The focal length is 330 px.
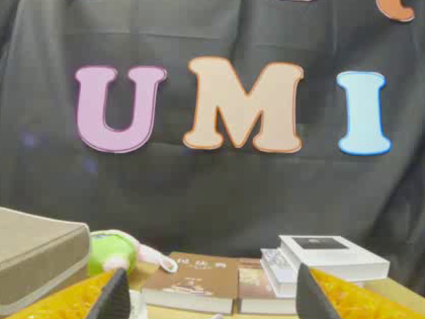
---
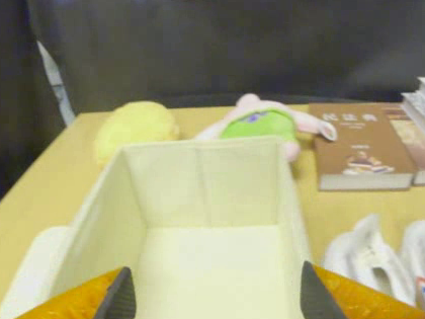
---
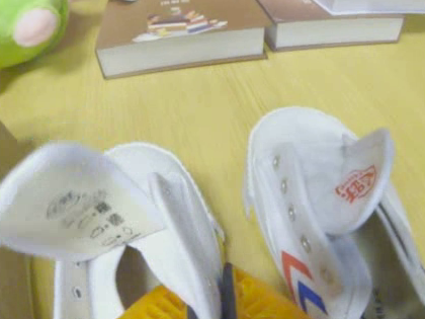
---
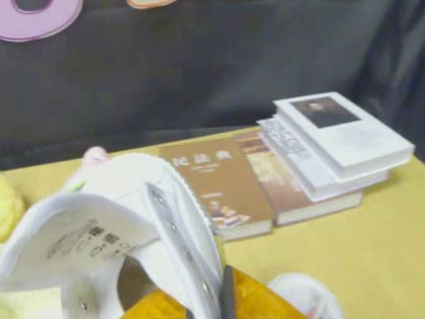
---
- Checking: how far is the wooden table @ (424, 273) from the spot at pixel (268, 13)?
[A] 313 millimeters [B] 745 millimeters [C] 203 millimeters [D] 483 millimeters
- [B] 745 millimeters
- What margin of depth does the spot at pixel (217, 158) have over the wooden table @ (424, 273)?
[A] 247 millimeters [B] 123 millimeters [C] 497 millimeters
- [A] 247 millimeters
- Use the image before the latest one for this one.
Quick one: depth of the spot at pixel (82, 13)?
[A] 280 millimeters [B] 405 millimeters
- [B] 405 millimeters
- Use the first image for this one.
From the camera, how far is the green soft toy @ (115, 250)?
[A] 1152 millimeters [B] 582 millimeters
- [B] 582 millimeters
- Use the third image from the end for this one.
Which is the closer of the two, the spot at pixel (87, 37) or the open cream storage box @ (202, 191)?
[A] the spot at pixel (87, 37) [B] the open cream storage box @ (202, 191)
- [B] the open cream storage box @ (202, 191)
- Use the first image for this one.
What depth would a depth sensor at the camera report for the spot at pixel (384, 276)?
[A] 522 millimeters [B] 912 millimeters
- [A] 522 millimeters
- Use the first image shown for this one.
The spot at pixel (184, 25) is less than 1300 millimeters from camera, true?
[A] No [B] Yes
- [B] Yes
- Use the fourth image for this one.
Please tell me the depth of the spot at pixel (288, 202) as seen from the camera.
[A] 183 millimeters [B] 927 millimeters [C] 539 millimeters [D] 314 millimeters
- [C] 539 millimeters
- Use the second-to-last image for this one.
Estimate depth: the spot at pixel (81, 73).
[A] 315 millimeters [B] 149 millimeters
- [A] 315 millimeters
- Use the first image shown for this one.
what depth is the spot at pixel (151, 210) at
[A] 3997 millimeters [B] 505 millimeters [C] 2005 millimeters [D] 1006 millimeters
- [D] 1006 millimeters
